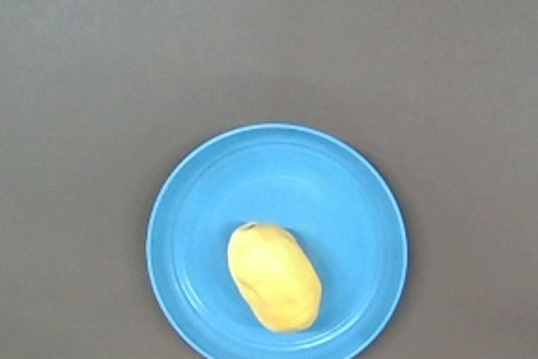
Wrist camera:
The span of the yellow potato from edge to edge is 0.055 metres.
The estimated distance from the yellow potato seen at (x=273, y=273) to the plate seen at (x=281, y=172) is 0.085 metres.
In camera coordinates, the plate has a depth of 0.555 metres.
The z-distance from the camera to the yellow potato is 0.521 metres.
